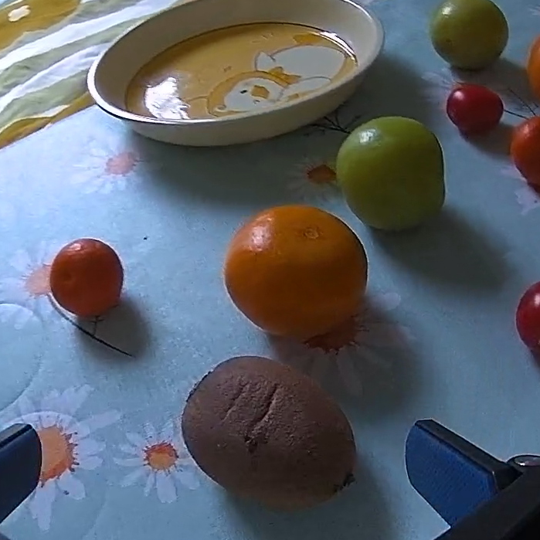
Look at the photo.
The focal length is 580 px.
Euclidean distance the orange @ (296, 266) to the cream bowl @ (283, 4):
29.5cm.
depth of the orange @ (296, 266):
21.8cm.
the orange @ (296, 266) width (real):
5.7cm.
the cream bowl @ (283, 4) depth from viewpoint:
41.2cm.
